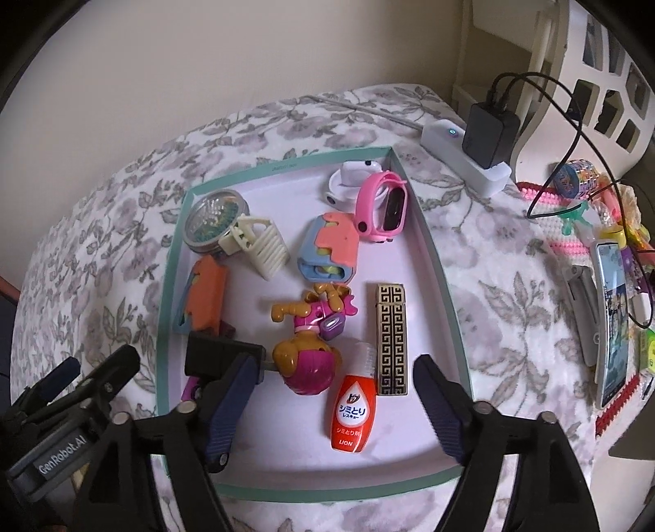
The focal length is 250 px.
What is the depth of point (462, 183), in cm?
23.8
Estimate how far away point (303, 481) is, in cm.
14.4
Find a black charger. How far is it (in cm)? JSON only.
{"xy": [490, 135], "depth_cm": 17.1}
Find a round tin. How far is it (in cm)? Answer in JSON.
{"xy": [213, 221], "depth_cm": 21.7}
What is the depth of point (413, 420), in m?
0.156
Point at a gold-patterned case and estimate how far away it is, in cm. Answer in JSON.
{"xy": [391, 340], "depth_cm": 16.7}
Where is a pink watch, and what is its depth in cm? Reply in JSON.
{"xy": [385, 205], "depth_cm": 22.6}
